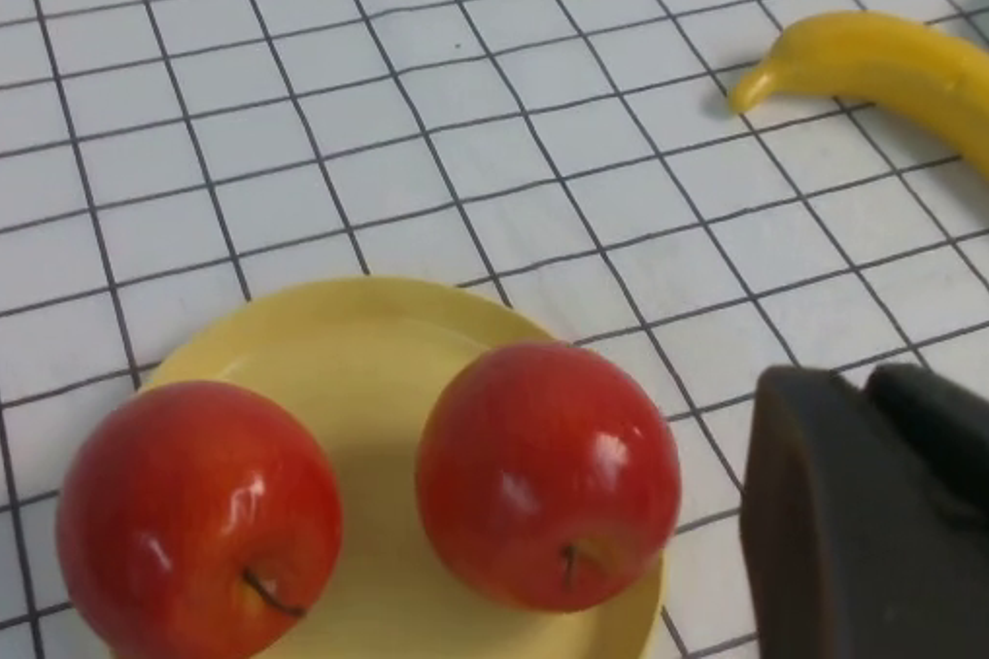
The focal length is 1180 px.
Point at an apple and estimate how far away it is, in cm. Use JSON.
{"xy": [201, 498], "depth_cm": 31.6}
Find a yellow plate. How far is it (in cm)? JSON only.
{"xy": [356, 356], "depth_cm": 44.1}
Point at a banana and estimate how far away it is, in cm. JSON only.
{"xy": [900, 65], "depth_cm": 51.6}
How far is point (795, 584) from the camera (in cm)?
9.8
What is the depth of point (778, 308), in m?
0.471
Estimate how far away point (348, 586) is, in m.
0.387
